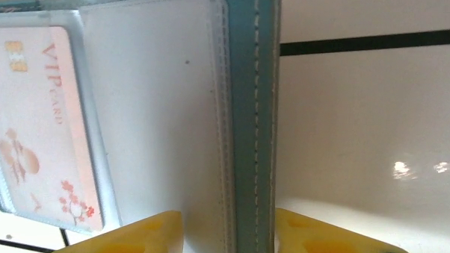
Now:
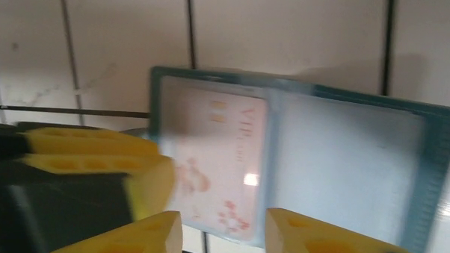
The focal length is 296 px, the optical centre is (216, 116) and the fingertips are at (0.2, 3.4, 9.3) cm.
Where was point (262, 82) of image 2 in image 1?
[60, 2]
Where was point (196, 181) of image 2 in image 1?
[24, 160]
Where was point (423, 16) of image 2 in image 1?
out of view
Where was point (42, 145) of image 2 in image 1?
out of view
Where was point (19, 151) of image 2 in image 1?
out of view
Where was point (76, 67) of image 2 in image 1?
out of view
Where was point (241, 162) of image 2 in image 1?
[63, 124]
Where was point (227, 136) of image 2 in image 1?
[37, 90]
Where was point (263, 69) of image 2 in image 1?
out of view
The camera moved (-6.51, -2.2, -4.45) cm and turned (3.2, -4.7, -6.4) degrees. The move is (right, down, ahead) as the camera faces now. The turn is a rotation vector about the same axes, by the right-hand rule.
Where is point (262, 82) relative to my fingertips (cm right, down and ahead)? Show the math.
Match in image 1: (60, 2)
Lens distortion: small
With the camera's turn undone = (60, 2) rotated by (-3.2, 4.7, 6.4) degrees = (104, 10)
Parallax in x = 104 − 262 = -158 px
Pixels from centre = 104 − 216 = -112 px
Depth = (focal length × move right − pixels from centre × move ahead) / parallax = (296 × (-6.51) − (-112) × (-4.45)) / (-158) = (-1926.96 − 498.4) / (-158) = -2425.36 / (-158) = 15.4 cm
Right of the camera = (x − centre x) × depth / focal length = (262 − 216) × 15.4 / 296 = 2.4 cm
Down from the camera = (y − centre y) × depth / focal length = (82 − 116) × 15.4 / 296 = -1.8 cm
From the fingertips = (right, down, depth) − fingertips = (2.4, -1.8, 15.4) − (0.2, 3.4, 9.3) = (2.2, -5.2, 6.1) cm
Is that point where the fingertips would close? no
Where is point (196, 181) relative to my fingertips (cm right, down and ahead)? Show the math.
Match in image 1: (24, 160)
Lens distortion: small
With the camera's turn undone = (24, 160) rotated by (-3.2, 4.7, 6.4) degrees = (51, 155)
Parallax in x = 51 − 196 = -145 px
Pixels from centre = 51 − 216 = -165 px
Depth = (focal length × move right − pixels from centre × move ahead) / parallax = (296 × (-6.51) − (-165) × (-4.45)) / (-145) = (-1926.96 − 734.25) / (-145) = -2661.21 / (-145) = 18.4 cm
Right of the camera = (x − centre x) × depth / focal length = (196 − 216) × 18.4 / 296 = -1.2 cm
Down from the camera = (y − centre y) × depth / focal length = (181 − 116) × 18.4 / 296 = 4.0 cm
From the fingertips = (right, down, depth) − fingertips = (-1.2, 4.0, 18.4) − (0.2, 3.4, 9.3) = (-1.4, 0.6, 9.1) cm
Is that point where the fingertips would close? no
